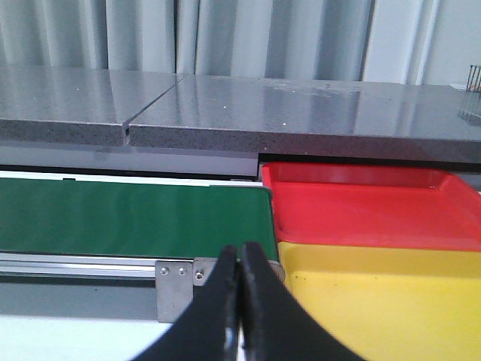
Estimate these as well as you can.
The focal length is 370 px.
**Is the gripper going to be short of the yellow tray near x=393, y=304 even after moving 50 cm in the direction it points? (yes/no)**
No.

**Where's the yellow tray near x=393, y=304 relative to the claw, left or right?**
right

